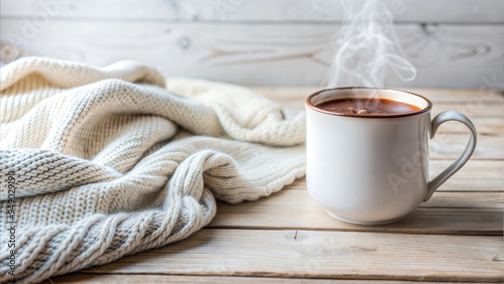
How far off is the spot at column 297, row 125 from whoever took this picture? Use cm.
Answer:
61.2
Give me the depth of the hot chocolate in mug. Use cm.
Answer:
44.9
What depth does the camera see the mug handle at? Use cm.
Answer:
47.5
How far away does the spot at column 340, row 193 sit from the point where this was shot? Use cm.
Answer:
46.5
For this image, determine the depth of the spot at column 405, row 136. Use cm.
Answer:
45.0
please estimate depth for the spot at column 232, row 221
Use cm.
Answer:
48.8
